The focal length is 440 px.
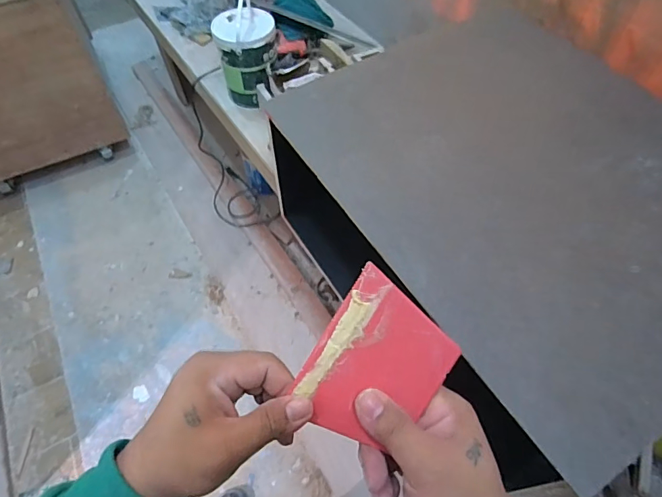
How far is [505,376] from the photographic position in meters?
0.53

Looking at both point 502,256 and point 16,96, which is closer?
point 502,256

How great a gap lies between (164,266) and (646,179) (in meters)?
1.42

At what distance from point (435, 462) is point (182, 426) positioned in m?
0.15

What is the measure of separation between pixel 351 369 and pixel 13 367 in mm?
1515

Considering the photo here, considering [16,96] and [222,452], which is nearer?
[222,452]

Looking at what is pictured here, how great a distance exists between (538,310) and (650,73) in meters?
0.65

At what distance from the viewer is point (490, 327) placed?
554 millimetres

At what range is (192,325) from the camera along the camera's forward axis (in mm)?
1467

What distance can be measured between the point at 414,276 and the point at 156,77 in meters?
1.93

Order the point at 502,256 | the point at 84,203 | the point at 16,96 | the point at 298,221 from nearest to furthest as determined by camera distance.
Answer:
1. the point at 502,256
2. the point at 298,221
3. the point at 16,96
4. the point at 84,203

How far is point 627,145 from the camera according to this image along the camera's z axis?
2.385ft

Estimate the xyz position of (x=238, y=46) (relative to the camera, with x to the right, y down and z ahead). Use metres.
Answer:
(-0.239, -0.523, 1.133)

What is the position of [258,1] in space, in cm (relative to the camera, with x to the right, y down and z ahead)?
(-24.3, -82.8, 145.9)

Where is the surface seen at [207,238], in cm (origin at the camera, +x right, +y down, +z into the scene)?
(-45.9, -3.9, 161.7)

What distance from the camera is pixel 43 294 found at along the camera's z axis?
152.8 centimetres

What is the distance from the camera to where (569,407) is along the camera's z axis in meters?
0.50

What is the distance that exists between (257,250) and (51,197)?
0.86 m

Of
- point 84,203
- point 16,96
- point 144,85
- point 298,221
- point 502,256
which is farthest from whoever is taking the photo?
point 144,85

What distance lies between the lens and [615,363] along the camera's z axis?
1.695 ft

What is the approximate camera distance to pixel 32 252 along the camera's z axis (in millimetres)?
1593

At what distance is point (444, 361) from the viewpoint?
29.2 centimetres

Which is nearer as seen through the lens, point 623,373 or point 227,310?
point 623,373
